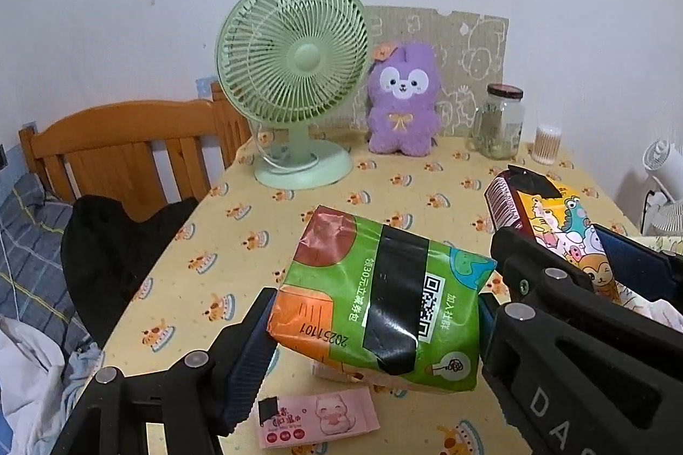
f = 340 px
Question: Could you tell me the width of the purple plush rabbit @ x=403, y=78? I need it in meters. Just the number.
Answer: 0.122

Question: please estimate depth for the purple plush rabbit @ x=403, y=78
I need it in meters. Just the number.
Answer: 0.585

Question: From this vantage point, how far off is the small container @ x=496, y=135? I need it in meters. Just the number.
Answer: 0.604

